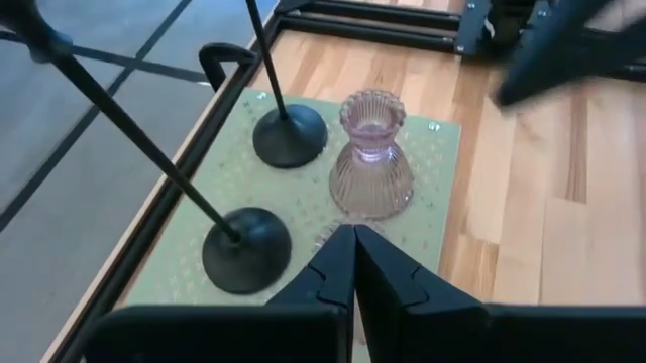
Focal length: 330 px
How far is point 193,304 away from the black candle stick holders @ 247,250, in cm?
The distance is about 6.2 centimetres.

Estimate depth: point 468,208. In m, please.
The depth is 0.421 metres.

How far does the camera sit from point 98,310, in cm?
Its depth is about 38.5 centimetres.

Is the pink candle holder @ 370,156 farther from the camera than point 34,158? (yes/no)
No.

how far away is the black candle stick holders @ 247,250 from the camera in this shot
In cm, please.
Roughly 23.7 centimetres from the viewpoint.

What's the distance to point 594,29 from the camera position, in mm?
Point 594,29 sits about 113 millimetres away.

